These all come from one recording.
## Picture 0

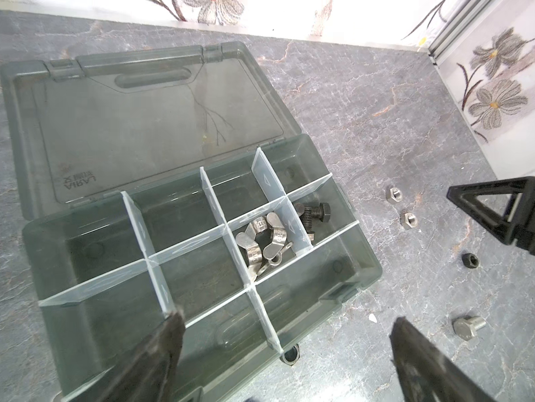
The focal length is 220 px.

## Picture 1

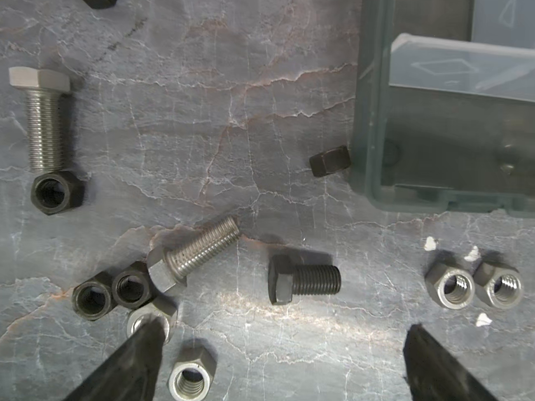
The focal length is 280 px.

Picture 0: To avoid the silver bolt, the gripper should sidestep left.
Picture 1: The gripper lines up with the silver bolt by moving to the left.
